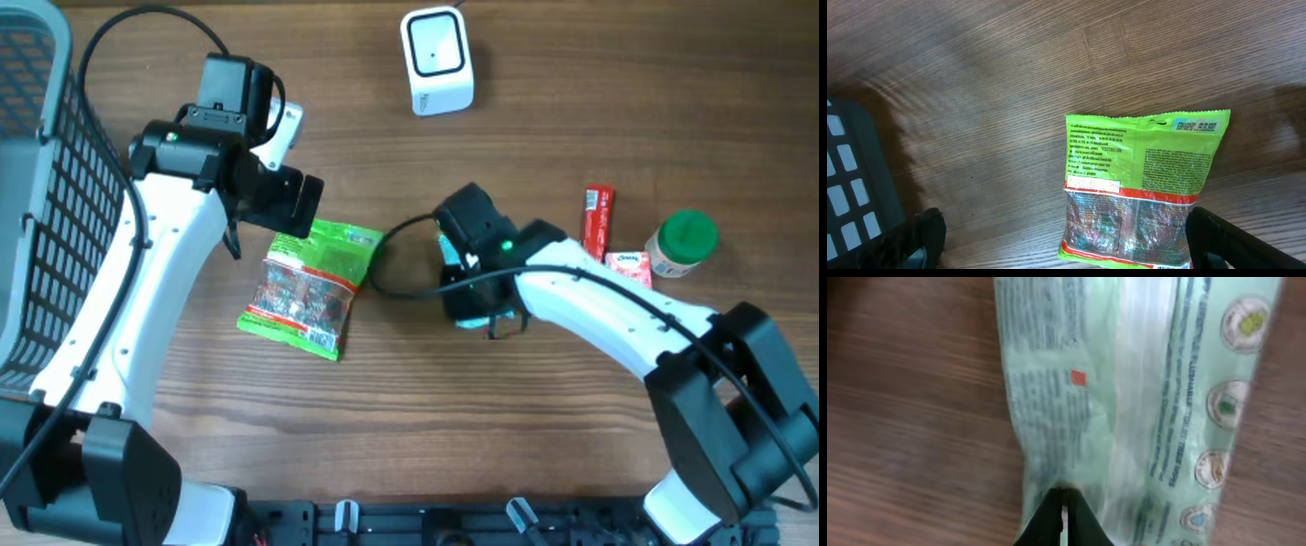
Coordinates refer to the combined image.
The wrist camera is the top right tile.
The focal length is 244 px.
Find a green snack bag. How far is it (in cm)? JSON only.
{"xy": [1141, 186], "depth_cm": 22.1}
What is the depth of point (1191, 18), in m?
0.226
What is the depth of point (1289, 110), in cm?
22.4
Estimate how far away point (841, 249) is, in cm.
20.9
